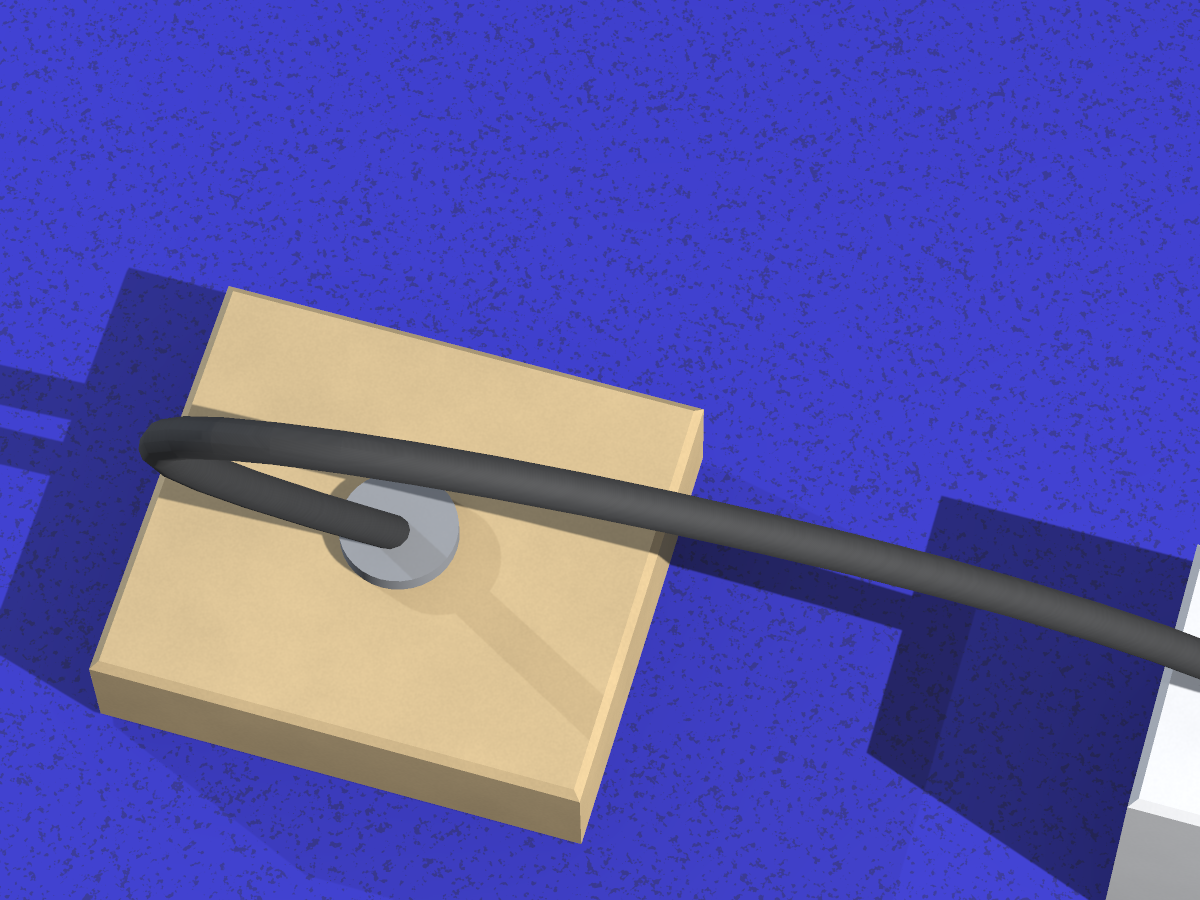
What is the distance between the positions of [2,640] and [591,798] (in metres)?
0.154

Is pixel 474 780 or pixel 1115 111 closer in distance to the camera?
pixel 474 780

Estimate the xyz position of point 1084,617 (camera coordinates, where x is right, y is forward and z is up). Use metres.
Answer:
(0.105, 1.091, -0.036)

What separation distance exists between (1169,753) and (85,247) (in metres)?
0.321

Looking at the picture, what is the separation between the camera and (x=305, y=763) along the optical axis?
122.8cm

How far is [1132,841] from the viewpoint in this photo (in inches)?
46.11

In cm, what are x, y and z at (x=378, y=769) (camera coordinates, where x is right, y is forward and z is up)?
(-5.4, 121.7, -7.7)

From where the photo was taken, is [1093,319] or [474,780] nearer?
[474,780]

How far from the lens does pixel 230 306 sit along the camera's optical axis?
125.2cm

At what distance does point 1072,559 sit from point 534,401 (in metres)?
0.140

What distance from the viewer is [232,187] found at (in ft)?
4.273

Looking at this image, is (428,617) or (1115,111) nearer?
(428,617)

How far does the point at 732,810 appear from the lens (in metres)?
1.228

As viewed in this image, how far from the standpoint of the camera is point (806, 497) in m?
1.263

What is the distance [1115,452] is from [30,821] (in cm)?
28.6

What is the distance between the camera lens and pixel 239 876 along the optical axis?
1222mm

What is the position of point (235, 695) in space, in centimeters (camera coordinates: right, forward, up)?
(-8.7, 120.7, -5.9)

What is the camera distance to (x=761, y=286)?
1.289m

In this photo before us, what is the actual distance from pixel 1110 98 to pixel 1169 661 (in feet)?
0.791

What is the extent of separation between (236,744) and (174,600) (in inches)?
1.58

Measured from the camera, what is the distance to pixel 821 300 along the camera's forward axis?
4.221 ft
